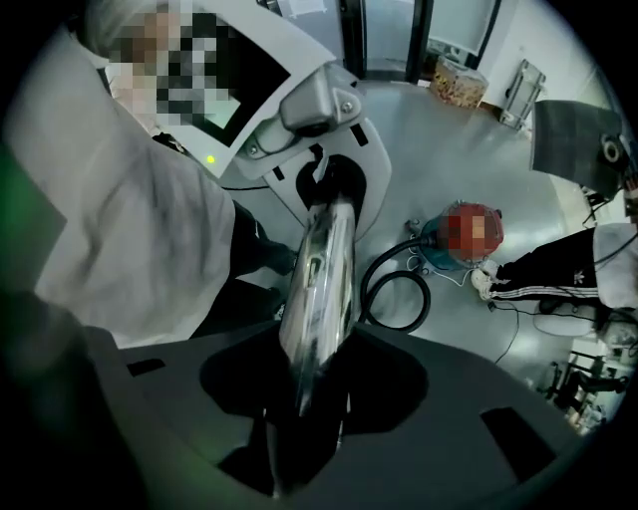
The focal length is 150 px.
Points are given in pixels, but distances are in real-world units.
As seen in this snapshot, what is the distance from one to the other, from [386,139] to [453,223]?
1039 mm

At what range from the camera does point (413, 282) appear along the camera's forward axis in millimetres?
849

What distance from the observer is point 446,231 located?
0.55 metres

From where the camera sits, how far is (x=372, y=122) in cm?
116.6

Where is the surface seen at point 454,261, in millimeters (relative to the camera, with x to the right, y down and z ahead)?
(679, 52, 580)

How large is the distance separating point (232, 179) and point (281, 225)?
75.4 cm

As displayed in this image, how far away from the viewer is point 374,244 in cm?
94.4

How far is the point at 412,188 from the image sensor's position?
97.7cm

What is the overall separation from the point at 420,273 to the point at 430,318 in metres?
0.30

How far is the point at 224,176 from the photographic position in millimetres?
1316

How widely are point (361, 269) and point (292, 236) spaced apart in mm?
510

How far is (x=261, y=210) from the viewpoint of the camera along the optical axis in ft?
3.75

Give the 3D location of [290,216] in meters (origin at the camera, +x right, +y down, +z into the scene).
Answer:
(-0.163, -0.247, 1.085)

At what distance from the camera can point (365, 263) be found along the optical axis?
3.056ft

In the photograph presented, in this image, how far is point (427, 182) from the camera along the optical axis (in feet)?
3.17

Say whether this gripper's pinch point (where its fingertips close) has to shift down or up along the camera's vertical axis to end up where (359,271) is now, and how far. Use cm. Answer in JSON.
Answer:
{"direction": "down", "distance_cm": 7.7}

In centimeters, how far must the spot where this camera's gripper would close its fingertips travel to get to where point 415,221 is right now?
99.4

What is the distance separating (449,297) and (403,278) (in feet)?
1.18

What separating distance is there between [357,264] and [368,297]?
21.9 centimetres

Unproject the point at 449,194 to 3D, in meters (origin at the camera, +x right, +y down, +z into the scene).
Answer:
(1.063, -0.438, 0.919)

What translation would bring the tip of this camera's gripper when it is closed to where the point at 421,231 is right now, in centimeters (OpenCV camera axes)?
(64.1, -16.5, 67.6)
